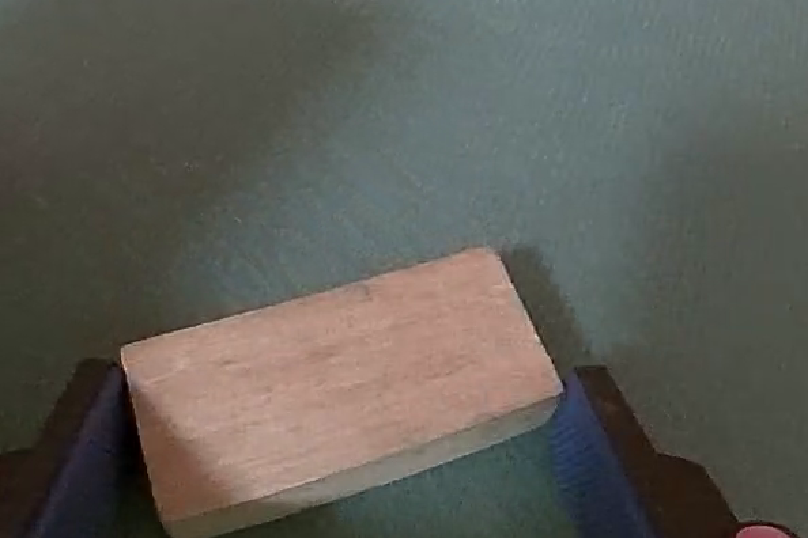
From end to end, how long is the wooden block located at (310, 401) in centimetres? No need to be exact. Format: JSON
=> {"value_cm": 6}
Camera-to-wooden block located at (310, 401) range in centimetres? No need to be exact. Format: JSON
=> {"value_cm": 11}
